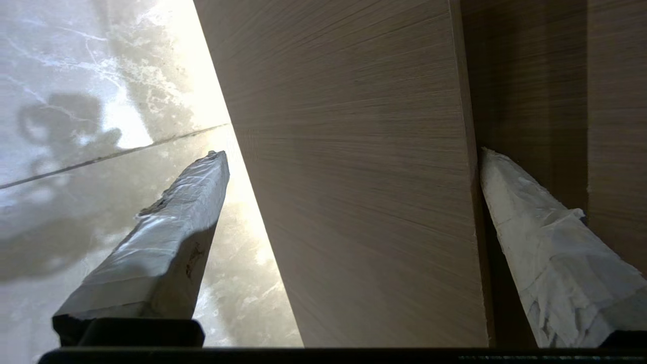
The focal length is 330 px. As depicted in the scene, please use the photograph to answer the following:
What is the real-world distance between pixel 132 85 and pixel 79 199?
6.32 inches

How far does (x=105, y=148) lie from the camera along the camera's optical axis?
0.419 m

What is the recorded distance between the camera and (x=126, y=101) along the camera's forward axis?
0.420m

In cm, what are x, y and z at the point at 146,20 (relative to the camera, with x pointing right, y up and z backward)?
(-22.5, 20.9, -41.5)

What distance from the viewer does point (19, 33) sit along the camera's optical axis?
0.368 m

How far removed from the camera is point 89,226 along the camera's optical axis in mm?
427

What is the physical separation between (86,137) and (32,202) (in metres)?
0.098

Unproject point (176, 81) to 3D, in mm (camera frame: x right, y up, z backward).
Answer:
(-198, 140, -440)

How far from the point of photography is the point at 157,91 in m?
0.433

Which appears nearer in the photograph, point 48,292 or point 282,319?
point 48,292

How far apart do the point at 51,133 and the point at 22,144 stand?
30 mm

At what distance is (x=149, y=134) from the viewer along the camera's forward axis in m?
0.437

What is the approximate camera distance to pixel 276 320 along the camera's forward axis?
1.874 ft

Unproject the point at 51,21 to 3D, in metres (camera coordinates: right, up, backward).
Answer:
(-0.312, 0.188, -0.377)

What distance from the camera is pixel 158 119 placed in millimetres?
439

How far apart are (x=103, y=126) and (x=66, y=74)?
6.8 cm

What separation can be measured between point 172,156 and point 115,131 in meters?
0.073

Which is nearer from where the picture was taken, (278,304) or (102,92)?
(102,92)

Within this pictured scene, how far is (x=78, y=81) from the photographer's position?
396 mm

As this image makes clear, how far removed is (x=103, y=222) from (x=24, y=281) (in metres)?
0.109
